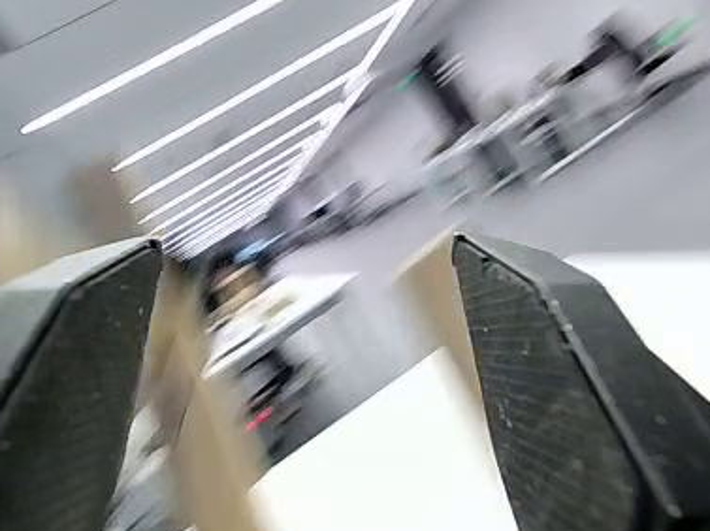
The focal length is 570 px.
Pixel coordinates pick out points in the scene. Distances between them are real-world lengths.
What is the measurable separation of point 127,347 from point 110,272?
1.4 cm

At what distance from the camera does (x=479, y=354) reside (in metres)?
0.097

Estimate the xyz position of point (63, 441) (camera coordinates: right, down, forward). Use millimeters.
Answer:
(-34, 21, 65)

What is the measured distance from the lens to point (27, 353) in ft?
0.193

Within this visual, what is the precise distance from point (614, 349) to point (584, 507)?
0.057 ft

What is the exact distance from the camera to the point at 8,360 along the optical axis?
58mm

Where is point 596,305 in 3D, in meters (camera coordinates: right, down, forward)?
(0.028, 0.005, 0.072)

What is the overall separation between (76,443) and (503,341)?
0.192ft

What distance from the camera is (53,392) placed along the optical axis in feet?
0.206

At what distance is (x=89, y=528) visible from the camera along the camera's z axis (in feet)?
0.242

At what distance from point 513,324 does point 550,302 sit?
11mm

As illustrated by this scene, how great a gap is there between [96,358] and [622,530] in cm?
6.3

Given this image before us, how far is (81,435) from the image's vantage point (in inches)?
2.77

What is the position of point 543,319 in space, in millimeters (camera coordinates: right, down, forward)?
(22, 6, 72)

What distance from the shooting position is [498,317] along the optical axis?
0.283 feet

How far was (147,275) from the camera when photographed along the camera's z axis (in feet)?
0.311

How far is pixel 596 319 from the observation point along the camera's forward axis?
0.070m
